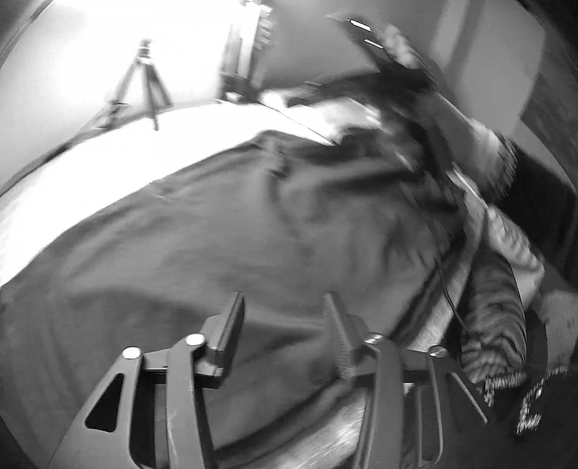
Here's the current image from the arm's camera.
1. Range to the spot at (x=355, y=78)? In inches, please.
roughly 7.1 inches
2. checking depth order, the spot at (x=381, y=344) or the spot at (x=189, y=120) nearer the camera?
the spot at (x=381, y=344)
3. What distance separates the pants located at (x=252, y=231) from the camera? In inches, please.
roughly 7.8 inches
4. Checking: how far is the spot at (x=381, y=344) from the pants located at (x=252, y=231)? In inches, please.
roughly 6.0 inches
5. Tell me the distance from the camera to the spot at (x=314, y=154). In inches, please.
roughly 11.4 inches
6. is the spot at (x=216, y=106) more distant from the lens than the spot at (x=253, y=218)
yes
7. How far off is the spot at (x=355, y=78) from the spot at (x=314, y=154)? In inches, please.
roughly 5.0 inches
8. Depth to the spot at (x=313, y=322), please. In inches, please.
roughly 6.3 inches
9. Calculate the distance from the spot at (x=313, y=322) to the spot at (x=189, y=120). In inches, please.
roughly 15.4 inches
